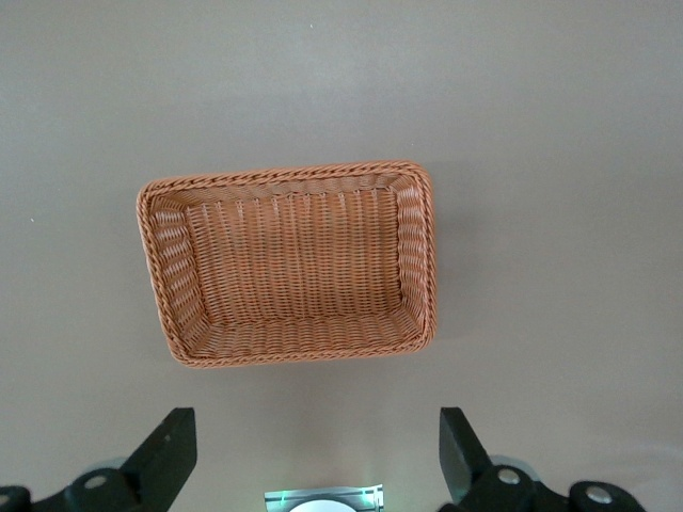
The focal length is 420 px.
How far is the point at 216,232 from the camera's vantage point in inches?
21.28

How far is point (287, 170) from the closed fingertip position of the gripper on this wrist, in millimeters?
350

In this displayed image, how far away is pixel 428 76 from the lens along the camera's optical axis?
49.2 centimetres

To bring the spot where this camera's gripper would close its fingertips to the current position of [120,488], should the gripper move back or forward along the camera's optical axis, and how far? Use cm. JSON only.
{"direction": "back", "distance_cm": 6.3}

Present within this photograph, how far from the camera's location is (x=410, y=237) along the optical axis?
1.692 ft

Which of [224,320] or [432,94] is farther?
[224,320]

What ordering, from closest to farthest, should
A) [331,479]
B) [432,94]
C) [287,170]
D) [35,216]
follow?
[287,170]
[432,94]
[35,216]
[331,479]

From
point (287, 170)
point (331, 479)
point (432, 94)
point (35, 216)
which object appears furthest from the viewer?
point (331, 479)

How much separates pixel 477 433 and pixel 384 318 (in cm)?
24.9

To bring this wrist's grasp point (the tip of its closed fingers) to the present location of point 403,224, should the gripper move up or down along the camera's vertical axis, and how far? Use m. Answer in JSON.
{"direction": "up", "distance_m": 0.108}

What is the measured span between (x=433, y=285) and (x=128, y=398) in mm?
473

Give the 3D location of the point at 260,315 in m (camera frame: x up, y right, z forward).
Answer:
(-0.076, -0.117, 0.576)

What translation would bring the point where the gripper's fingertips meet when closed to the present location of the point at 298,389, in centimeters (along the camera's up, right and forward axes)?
(-12.8, -5.8, 44.2)

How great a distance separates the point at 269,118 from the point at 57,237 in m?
0.322

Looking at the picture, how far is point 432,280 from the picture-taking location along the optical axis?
0.499m

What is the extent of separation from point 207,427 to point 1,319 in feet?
1.056

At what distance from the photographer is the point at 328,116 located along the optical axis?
50.3 cm

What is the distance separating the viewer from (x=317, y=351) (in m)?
0.526

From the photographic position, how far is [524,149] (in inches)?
20.39

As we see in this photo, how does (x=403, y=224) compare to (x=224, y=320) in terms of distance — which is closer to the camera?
(x=403, y=224)

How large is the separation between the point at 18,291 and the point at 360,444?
1.742 feet

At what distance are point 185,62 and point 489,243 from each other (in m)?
0.440

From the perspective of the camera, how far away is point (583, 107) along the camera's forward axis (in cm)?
50.5

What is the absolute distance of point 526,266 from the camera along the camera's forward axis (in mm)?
560

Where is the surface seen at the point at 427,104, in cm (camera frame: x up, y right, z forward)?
(19.1, 10.0, 50.1)

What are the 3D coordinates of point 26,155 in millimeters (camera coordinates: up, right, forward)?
(131, -396, 510)

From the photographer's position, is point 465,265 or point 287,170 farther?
point 465,265
